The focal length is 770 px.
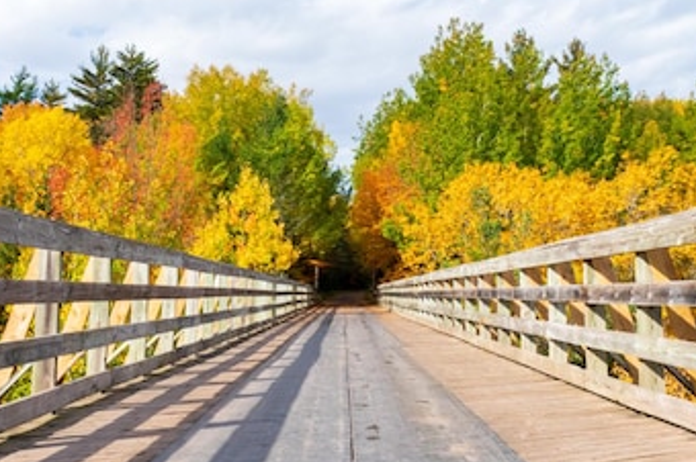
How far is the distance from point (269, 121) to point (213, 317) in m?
37.9

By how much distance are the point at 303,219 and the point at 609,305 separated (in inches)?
1619

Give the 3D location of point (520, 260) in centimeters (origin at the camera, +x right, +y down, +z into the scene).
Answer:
(170, 28, 757)

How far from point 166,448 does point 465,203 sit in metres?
22.5

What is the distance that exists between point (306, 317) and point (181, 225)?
1004 cm

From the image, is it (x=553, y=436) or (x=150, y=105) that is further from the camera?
(x=150, y=105)

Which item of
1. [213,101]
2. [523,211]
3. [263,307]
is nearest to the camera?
[263,307]

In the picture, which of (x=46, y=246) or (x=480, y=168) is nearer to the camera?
(x=46, y=246)

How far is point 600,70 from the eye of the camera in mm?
43763

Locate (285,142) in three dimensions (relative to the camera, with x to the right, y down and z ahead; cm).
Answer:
(-379, -544, 4624)

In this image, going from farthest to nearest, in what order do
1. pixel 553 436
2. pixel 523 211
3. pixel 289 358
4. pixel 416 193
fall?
1. pixel 416 193
2. pixel 523 211
3. pixel 289 358
4. pixel 553 436

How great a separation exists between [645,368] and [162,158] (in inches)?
1262

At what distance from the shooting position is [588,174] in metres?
33.4

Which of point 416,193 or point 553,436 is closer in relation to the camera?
point 553,436

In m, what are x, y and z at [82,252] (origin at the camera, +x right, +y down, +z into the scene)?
(-1.76, 0.14, 5.12)

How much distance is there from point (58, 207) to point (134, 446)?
24564 millimetres

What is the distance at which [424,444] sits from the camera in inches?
151

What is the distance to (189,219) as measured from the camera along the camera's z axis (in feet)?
127

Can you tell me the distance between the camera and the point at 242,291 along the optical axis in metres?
13.7

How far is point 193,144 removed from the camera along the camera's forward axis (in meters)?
43.6

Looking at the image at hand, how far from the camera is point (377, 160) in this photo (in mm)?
54784

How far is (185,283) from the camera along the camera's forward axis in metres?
10.1

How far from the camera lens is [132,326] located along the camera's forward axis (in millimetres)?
6318
